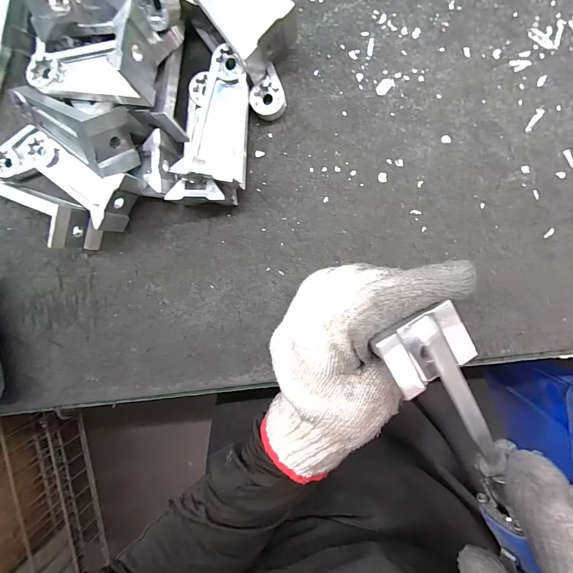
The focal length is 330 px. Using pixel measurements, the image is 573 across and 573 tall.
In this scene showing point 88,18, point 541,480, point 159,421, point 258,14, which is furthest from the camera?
point 159,421

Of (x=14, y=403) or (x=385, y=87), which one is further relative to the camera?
(x=14, y=403)

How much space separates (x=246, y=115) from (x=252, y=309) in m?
0.145

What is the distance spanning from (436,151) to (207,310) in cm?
21.1

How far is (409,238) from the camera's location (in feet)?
0.795

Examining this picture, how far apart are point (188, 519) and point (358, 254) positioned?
0.228 metres

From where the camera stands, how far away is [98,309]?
28.0 centimetres

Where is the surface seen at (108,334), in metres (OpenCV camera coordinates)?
(-0.154, 0.042, 0.282)

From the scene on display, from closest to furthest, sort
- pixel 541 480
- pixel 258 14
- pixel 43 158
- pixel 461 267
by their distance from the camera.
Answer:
pixel 541 480, pixel 461 267, pixel 258 14, pixel 43 158

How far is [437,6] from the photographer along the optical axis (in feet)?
0.737

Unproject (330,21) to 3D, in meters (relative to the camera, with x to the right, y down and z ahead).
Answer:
(0.032, -0.191, 0.235)

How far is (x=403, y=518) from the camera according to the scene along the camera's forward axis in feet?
0.904

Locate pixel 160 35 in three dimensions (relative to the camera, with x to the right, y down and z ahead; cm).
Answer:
(-8.1, -16.2, 21.1)

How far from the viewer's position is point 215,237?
26.2cm

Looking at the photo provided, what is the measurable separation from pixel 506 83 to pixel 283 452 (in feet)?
0.947

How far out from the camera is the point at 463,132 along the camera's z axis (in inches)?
9.05

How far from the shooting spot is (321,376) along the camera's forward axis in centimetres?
17.9

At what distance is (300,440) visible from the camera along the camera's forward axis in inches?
7.93

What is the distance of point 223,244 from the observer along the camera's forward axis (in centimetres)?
26.1

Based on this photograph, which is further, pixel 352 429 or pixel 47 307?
pixel 47 307

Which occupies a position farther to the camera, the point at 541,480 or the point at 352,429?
the point at 352,429

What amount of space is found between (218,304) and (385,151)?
17.4cm

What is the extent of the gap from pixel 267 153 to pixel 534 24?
19.7 centimetres
